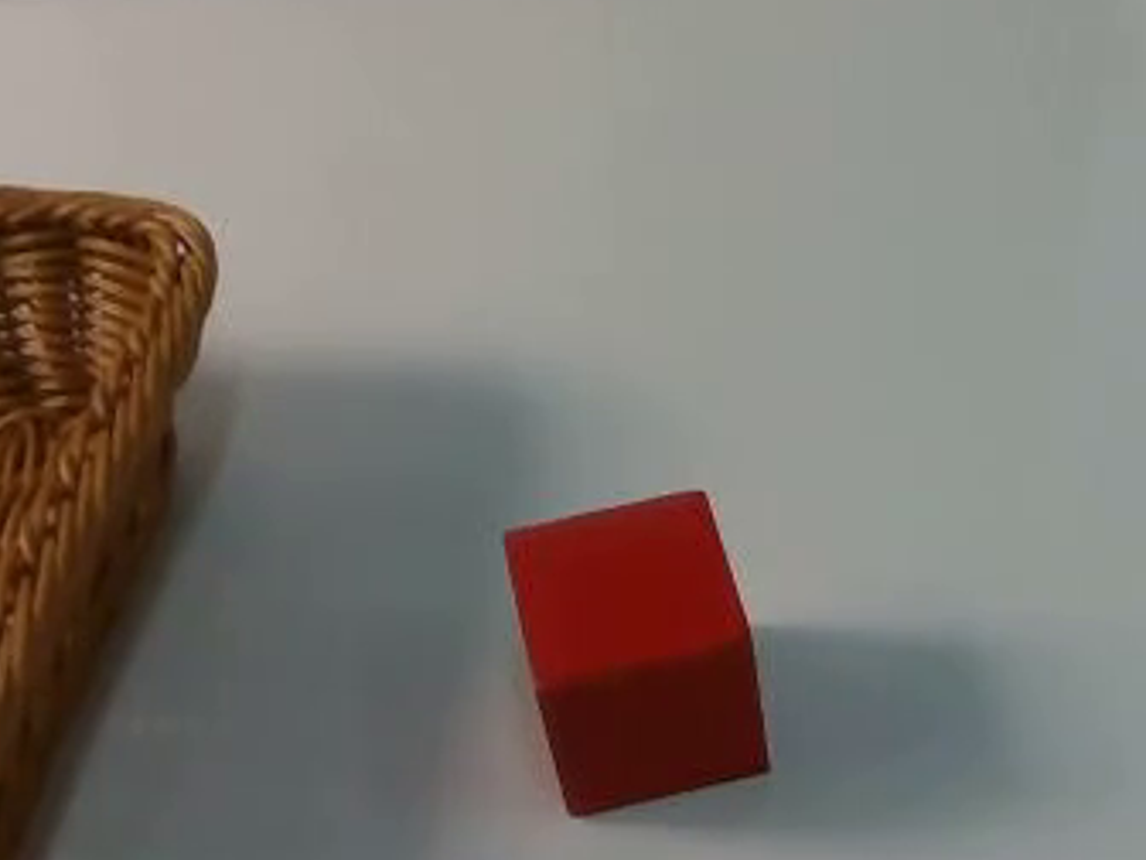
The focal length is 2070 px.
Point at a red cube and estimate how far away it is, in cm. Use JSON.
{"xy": [622, 592], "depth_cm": 46.9}
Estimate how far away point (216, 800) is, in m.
0.501
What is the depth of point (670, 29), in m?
0.711
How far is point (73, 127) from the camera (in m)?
0.691
